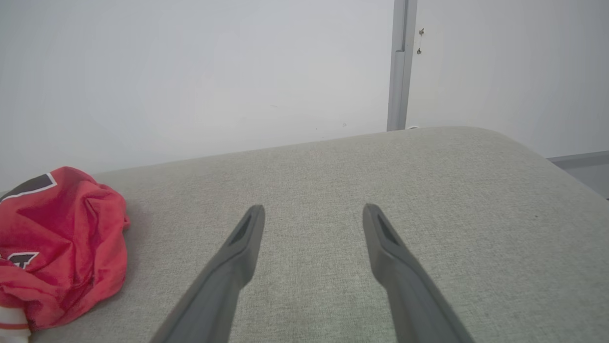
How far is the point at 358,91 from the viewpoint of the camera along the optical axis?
54.3cm

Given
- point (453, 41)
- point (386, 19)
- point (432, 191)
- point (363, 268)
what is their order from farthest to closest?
point (453, 41) → point (386, 19) → point (432, 191) → point (363, 268)

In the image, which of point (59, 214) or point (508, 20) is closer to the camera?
point (59, 214)

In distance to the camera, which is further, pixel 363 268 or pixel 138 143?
pixel 138 143

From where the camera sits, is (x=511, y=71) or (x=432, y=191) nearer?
(x=432, y=191)

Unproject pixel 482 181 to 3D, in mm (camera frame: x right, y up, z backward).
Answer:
(202, -12, -271)

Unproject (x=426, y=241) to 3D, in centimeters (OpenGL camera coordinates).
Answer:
(10.6, -6.1, -21.0)

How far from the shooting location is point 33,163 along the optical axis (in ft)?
1.83

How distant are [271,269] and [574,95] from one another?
955mm

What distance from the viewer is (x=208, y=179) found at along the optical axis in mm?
330

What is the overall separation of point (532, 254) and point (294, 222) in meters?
0.20

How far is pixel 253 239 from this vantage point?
9.1 cm

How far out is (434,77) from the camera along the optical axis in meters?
0.59

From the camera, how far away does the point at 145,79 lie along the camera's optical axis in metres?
0.49

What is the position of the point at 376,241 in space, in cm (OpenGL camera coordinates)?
(2.5, -2.4, -8.5)

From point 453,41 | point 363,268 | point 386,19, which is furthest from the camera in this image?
point 453,41

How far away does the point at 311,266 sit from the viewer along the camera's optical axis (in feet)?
0.66

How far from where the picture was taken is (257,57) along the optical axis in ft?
1.60

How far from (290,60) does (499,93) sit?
22.01 inches

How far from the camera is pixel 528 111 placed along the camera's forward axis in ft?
2.16

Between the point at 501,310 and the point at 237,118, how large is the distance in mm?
529

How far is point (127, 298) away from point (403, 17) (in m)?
0.64

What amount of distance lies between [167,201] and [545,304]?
1.204ft
